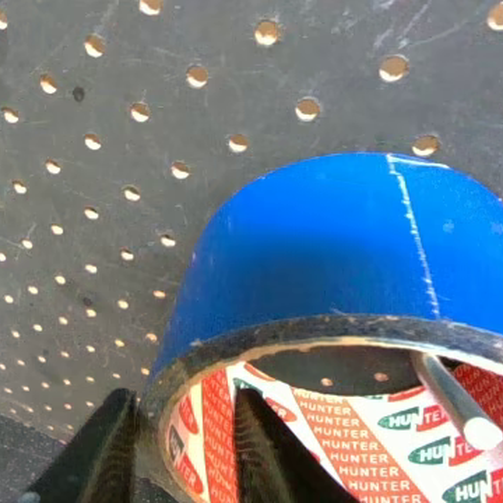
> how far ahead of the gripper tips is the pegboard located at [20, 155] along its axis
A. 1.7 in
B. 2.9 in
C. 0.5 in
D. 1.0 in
B.
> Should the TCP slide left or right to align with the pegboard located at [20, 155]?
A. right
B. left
B.
